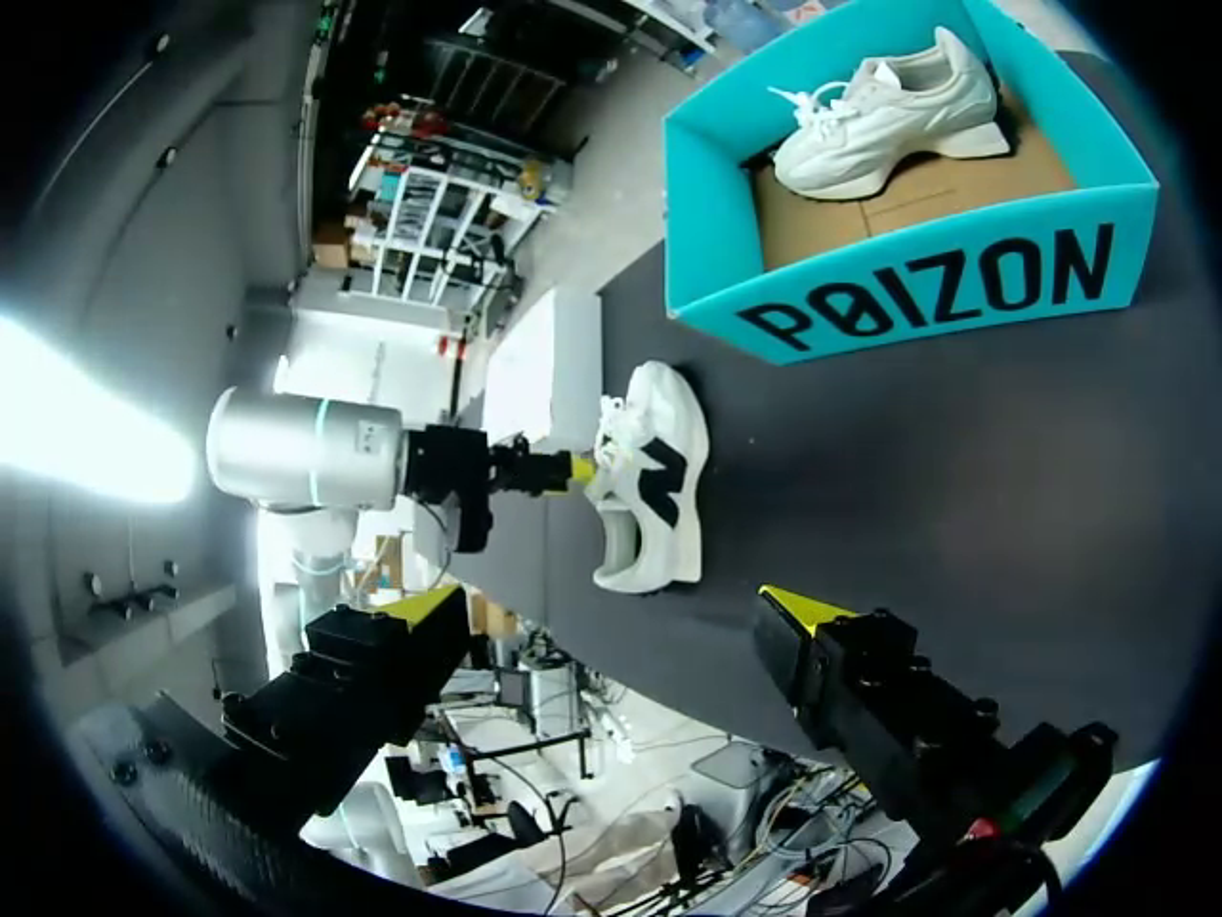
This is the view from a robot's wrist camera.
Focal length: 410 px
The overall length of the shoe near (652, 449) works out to 28.3 centimetres.
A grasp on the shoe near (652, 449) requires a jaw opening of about 11.9 centimetres.
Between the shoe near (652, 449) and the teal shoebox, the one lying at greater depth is the shoe.
